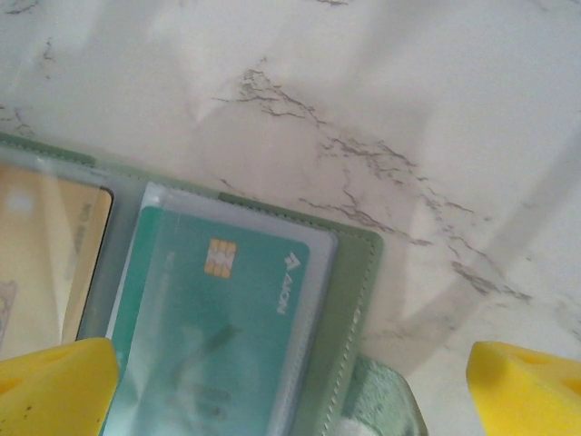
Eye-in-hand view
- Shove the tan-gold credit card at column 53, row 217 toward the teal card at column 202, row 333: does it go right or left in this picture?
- Right.
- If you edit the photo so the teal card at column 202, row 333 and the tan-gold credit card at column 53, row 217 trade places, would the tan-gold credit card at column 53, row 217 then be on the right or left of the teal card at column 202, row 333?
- Right.
